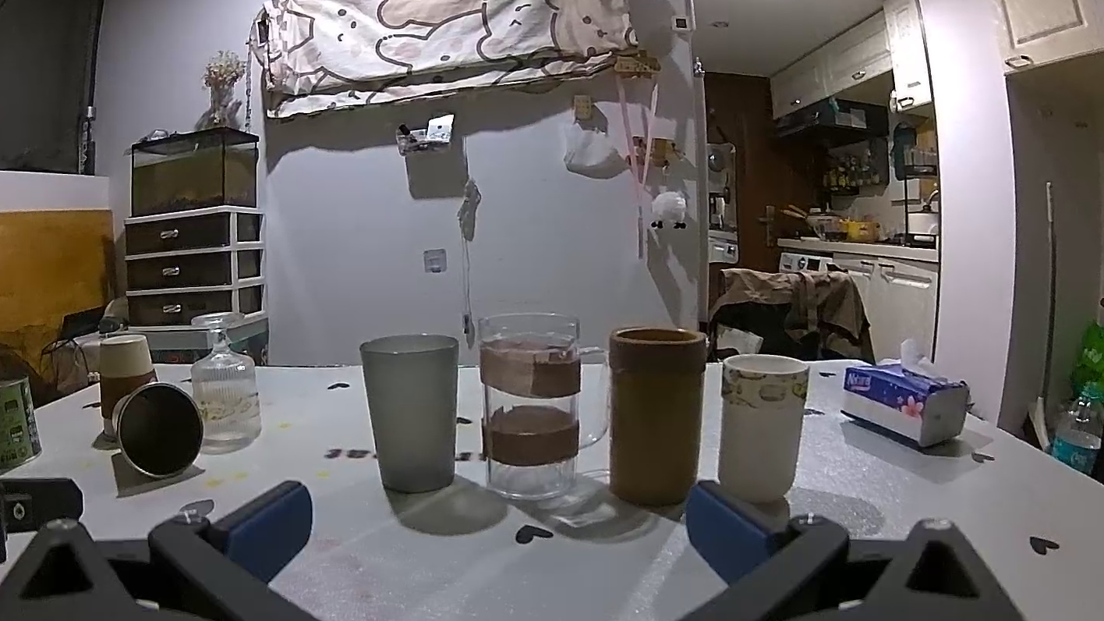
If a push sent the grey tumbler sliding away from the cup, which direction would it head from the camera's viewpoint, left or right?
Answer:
left
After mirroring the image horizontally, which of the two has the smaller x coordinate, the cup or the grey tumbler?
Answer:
the cup
